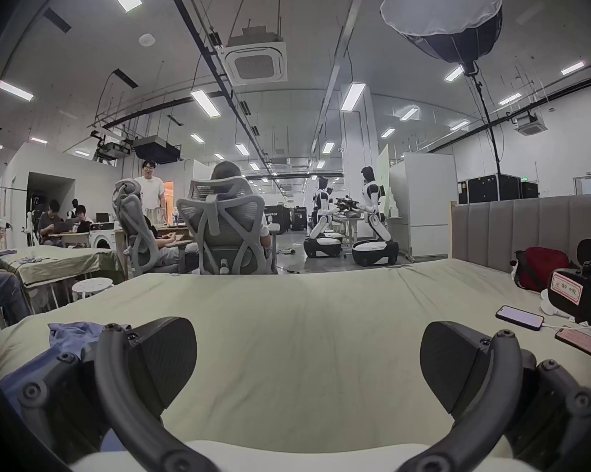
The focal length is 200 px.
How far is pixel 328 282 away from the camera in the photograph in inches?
35.98

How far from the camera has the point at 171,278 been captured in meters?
1.001

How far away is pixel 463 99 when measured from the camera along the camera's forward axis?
4.492m

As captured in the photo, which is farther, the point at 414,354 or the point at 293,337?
the point at 293,337

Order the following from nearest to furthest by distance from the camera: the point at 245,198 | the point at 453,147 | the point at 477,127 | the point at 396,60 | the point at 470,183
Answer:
the point at 245,198 → the point at 470,183 → the point at 396,60 → the point at 477,127 → the point at 453,147

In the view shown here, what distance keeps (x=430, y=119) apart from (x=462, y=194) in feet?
13.865

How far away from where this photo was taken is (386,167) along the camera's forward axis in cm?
340.2

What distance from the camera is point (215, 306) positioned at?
0.677m

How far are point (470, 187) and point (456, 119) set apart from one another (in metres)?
4.855

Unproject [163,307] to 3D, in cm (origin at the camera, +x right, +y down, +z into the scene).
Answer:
(-48.7, 26.7, 63.2)

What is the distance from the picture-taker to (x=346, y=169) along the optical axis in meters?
5.681

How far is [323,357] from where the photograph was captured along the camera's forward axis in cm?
38.9

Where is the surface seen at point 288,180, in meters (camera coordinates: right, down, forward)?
(-0.297, -2.150, 7.659)

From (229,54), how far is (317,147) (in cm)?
561.6

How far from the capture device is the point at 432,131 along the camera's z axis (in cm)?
593.9

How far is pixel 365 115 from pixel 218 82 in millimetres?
4425

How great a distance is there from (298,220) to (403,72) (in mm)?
6118

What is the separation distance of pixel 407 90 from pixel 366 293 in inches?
287.72

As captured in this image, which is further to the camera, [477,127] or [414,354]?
[477,127]

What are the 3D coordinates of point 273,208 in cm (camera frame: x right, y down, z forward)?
(-82.8, -101.1, 754.0)

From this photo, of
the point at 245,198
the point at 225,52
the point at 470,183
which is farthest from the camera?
the point at 470,183

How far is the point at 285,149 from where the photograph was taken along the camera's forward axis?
7.714 metres

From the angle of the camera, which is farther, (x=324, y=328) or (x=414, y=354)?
(x=324, y=328)
